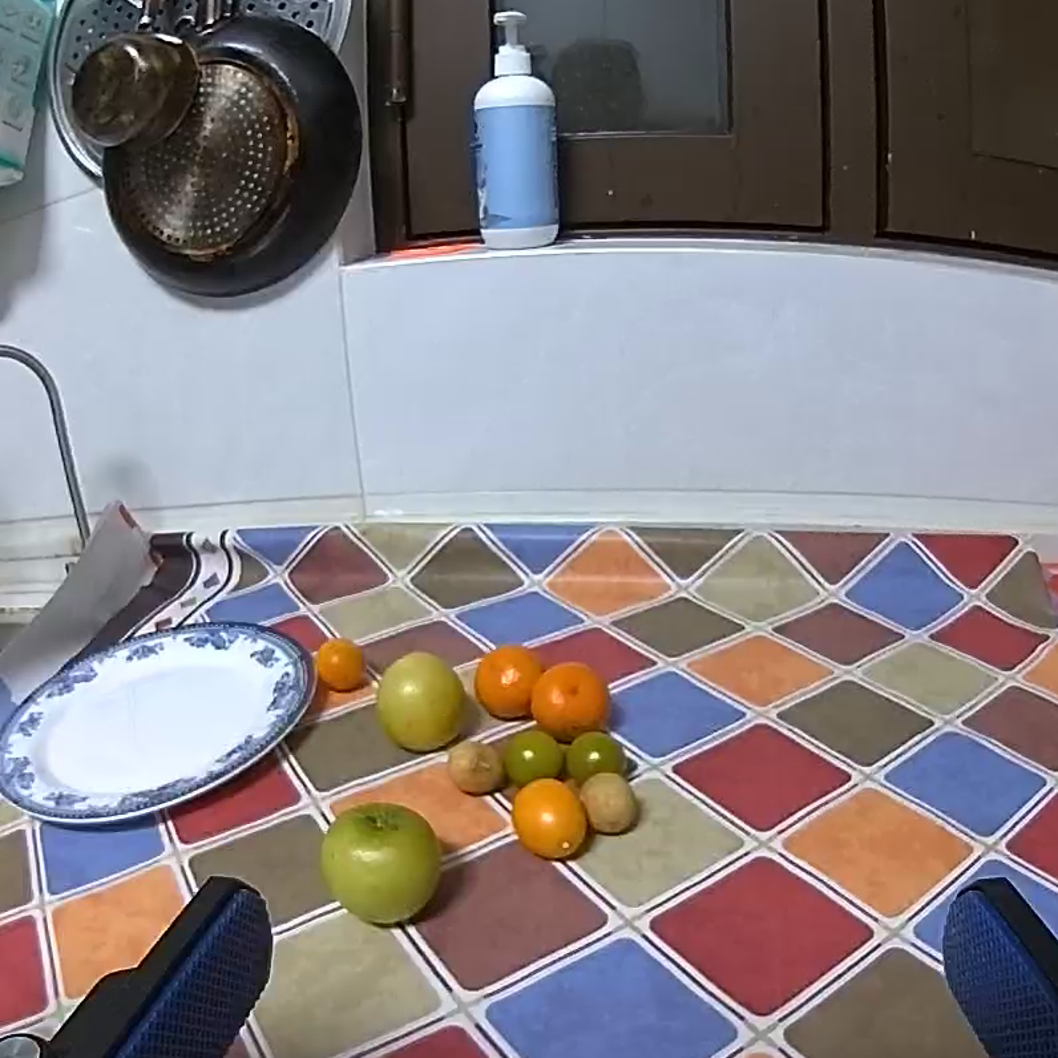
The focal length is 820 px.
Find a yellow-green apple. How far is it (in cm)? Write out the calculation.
Location: (420, 702)
Edge pixels: (381, 726), (462, 680)
Size in the image = sqrt((462 - 381)^2 + (726 - 680)^2) = 93 px
True size: about 5.0 cm
Distance = focal length * true size / size in the image = 820 * 5.0 / 93 = 44.1 cm
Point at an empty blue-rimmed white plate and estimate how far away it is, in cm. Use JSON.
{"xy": [28, 775], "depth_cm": 38.9}
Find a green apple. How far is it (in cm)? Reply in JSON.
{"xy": [380, 861], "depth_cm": 30.6}
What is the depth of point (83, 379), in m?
0.605
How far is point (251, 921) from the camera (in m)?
0.101
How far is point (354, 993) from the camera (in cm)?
28.9
